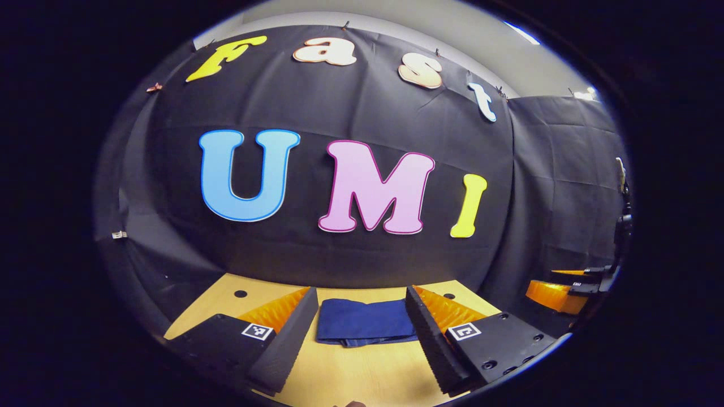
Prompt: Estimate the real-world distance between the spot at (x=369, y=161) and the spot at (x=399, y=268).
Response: 45 cm

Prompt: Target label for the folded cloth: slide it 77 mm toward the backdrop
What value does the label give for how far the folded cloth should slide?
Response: 77 mm

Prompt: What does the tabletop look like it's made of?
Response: light-coloured wood

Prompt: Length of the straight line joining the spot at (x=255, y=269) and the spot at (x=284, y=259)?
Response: 14 cm

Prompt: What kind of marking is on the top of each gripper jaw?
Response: a black and white square marker

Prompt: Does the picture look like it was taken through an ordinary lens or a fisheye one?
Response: a fisheye lens

